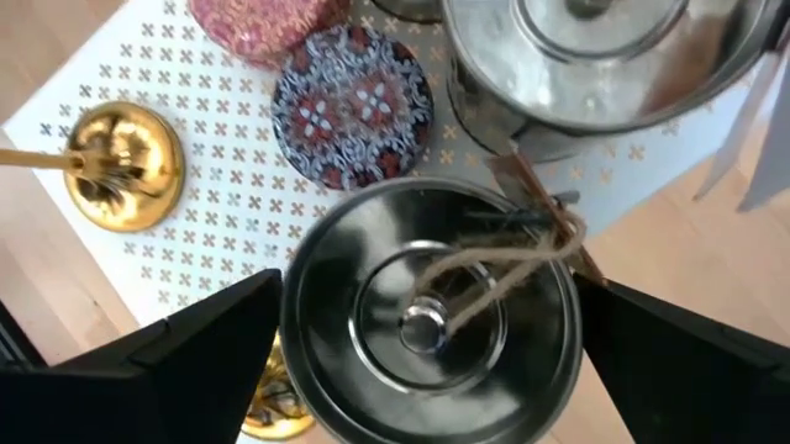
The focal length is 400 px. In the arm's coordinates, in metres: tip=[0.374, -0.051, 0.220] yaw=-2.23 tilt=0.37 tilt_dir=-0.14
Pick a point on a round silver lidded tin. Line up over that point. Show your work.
Round silver lidded tin: at (430, 308)
Going straight down, the gripper lands at: (432, 287)
Error right in the picture ≈ 0.001 m
Error up in the picture ≈ 0.000 m
Picture right, in the arm's axes = (cos(yaw), sin(yaw)) = (cos(-2.23), sin(-2.23)) = (-0.612, -0.790)
Picture up, in the arm's axes = (-sin(yaw), cos(yaw)) = (0.790, -0.612)
Move = error right * picture right + error up * picture up = 0.001 * (-0.612, -0.790) + 0.000 * (0.790, -0.612) = (-0.001, -0.001) m
Goal = tip + move = (0.374, -0.051) + (-0.001, -0.001) = (0.373, -0.052) m
Length of the move = sqrt((-0.001)^2 + (-0.001)^2) = 0.001 m
Already lined up (within 0.02 m)? 0.001 < 0.02, so yes
